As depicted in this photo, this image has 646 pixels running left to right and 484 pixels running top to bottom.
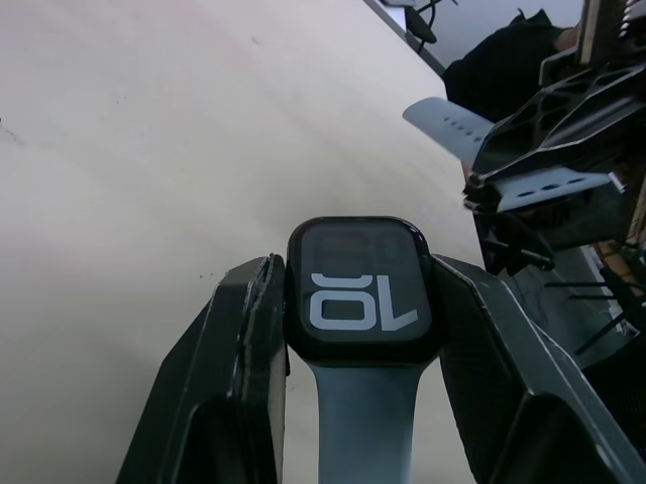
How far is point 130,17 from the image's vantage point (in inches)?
7.61

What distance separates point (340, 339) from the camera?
3.14 inches

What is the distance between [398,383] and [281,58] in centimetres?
25.5

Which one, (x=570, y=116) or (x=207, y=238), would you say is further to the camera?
(x=207, y=238)

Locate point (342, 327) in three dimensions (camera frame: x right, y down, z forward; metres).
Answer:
(0.005, 0.017, 0.082)

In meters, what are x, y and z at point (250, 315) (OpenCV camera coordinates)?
(-0.013, 0.013, 0.075)

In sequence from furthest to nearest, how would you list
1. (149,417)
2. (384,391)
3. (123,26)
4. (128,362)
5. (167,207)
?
(123,26) → (167,207) → (128,362) → (384,391) → (149,417)

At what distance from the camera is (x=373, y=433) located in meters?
0.083

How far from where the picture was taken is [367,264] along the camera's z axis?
93 mm

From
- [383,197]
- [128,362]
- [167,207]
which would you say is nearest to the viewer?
[128,362]

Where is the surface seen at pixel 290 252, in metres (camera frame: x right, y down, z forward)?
(-0.007, 0.002, 0.096)

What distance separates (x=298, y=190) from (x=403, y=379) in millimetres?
138

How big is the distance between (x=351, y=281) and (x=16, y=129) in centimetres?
12.0

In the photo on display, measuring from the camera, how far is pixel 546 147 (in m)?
0.108

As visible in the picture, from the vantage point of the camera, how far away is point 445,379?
8.9 centimetres

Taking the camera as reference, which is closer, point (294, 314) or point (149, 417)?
point (149, 417)

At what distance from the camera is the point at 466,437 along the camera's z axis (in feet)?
0.249

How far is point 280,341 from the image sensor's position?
0.077 meters

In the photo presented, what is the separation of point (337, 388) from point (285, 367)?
12 mm

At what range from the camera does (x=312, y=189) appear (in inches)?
8.44

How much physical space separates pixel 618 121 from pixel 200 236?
14.0 cm

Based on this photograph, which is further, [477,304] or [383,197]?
[383,197]
